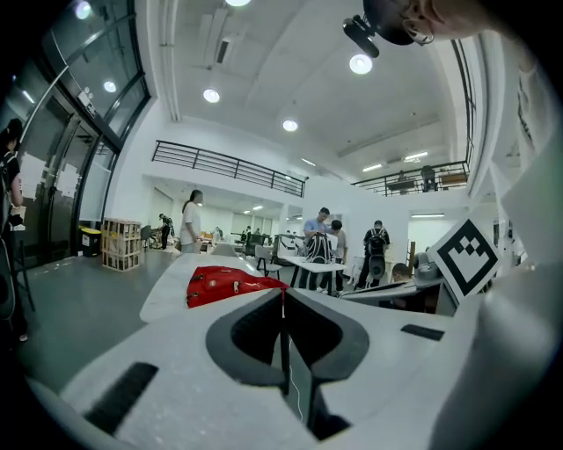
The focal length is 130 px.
From where this photo was taken, how far away is the backpack at column 230, row 286?
A: 0.45 m B: 0.06 m C: 0.24 m D: 0.12 m
A
From where this photo was taken, how far away is pixel column 230, row 188?
A: 4.50 m B: 21.56 m C: 9.85 m D: 2.05 m
A
From where this photo was taken, how far away is pixel column 310, row 286?
A: 1.39 m B: 2.26 m
B
From where this photo was taken, how far away is pixel column 210, row 300?
A: 0.20 m B: 0.40 m
B
From where this photo was taken, how far away is pixel column 251, row 186?
A: 7.42 m B: 11.32 m C: 17.30 m D: 4.86 m
D
From where this photo was taken, how far away is pixel column 210, row 145?
A: 4.07 m B: 2.90 m C: 5.70 m D: 7.99 m
A
distance from camera to pixel column 191, row 127?
A: 1.75 m B: 3.68 m
B
Find the distance between pixel column 186, row 138 and the camera.
A: 2.01 m B: 3.62 m
B
